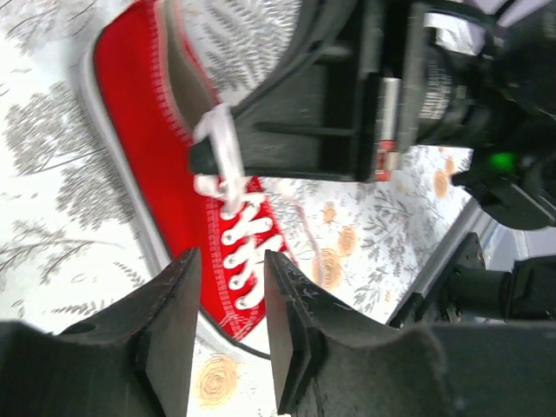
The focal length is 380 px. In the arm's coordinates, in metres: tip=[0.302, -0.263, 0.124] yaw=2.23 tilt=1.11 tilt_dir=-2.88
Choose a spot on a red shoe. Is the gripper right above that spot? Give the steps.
Red shoe: pixel (150, 95)
Spot straight below the gripper: (126, 255)
Error right in the image ≈ -0.013 m, after correcting for the viewing angle (in raw pixels, the point is right of the landing spot)
Error up in the image ≈ 0.082 m
Image right, in the arm's axes = (cos(yaw), sin(yaw)) = (cos(2.23), sin(2.23)) = (-0.612, 0.790)
Image up, in the arm's axes = (-sin(yaw), cos(yaw)) = (-0.790, -0.612)
Move = error right · image right + error up · image up = -0.013 · (-0.612, 0.790) + 0.082 · (-0.790, -0.612) = (-0.057, -0.060) m
New position = tip + move = (0.302, -0.263) + (-0.057, -0.060) = (0.245, -0.323) m
Length of the move = √((-0.057)² + (-0.060)²) = 0.083 m
Lined up (within 0.02 m)? 0.083 ≥ 0.02, so no
